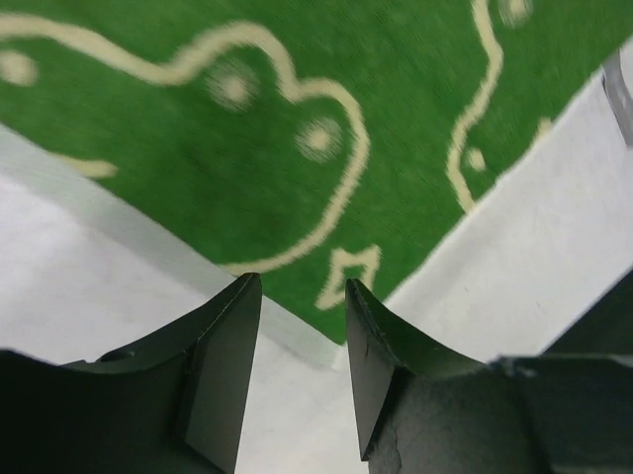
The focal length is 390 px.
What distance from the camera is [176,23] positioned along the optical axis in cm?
15.4

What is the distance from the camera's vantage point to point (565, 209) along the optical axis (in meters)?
0.25

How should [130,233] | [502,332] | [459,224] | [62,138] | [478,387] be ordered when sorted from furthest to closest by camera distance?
[502,332], [459,224], [130,233], [62,138], [478,387]

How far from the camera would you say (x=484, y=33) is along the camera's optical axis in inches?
7.51

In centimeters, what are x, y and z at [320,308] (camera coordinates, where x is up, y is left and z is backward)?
(-3.8, -0.4, -22.1)

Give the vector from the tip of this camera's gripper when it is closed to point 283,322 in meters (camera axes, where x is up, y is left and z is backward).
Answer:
(-0.028, 0.012, -0.068)

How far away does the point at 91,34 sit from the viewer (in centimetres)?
14.8

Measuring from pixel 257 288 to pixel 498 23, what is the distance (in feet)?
0.58

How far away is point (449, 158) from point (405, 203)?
0.03 metres

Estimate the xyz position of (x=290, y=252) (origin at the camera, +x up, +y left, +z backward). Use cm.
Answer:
(-0.6, 1.3, -20.2)

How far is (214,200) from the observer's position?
18.1cm

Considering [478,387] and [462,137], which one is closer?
[478,387]

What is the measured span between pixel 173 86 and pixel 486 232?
0.624 feet

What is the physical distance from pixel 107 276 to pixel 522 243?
9.51 inches

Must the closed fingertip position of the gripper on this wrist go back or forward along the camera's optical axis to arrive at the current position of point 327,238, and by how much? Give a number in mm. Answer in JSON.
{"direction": "forward", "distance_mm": 56}

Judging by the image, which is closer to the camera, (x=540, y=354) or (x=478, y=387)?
(x=478, y=387)

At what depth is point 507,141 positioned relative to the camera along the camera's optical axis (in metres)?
0.22

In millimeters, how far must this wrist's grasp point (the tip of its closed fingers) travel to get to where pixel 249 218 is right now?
55

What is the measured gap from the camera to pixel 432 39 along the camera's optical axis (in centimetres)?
18.4

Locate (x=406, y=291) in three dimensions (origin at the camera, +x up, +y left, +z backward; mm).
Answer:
(-30, -55, -235)

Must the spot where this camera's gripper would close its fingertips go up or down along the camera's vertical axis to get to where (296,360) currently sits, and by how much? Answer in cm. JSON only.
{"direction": "down", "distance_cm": 5.3}

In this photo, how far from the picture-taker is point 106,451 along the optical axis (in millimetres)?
49

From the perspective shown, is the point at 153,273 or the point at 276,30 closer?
the point at 276,30

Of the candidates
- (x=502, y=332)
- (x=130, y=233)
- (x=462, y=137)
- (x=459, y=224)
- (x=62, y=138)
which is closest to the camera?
(x=62, y=138)

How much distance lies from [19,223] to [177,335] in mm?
125

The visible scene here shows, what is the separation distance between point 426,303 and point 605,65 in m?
0.17

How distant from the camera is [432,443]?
1.93 inches
